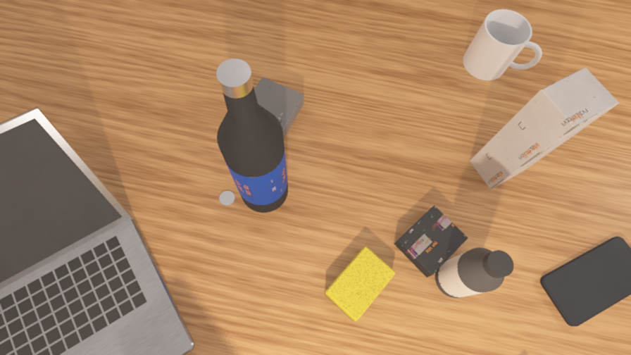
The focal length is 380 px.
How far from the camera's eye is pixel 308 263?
0.569 meters

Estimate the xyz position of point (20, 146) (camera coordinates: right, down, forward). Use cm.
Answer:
(-35.4, -3.8, 45.4)

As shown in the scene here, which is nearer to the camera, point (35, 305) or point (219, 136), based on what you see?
point (219, 136)

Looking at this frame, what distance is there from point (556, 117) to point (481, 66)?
0.871ft

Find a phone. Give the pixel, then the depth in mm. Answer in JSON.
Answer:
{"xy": [591, 282], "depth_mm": 565}

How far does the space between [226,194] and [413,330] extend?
34.7 centimetres

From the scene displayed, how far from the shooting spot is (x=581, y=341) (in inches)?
21.31

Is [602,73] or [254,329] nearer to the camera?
[254,329]

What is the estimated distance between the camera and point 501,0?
2.565ft

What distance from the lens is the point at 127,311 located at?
1.714 ft

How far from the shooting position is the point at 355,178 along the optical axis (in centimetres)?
62.2

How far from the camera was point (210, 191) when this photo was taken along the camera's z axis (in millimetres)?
605

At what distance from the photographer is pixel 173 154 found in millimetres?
627

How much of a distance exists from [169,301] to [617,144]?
0.781m

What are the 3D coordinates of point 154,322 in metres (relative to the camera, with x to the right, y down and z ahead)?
(-0.221, 0.200, 0.519)

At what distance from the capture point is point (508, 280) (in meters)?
0.569

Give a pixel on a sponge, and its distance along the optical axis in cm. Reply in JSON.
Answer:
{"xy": [360, 284], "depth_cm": 53.1}

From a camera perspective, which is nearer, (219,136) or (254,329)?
(219,136)

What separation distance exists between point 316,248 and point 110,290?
29.7cm

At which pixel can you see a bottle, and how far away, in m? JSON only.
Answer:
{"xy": [473, 272], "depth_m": 0.457}

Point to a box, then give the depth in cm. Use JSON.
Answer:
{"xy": [431, 241], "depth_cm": 55.8}
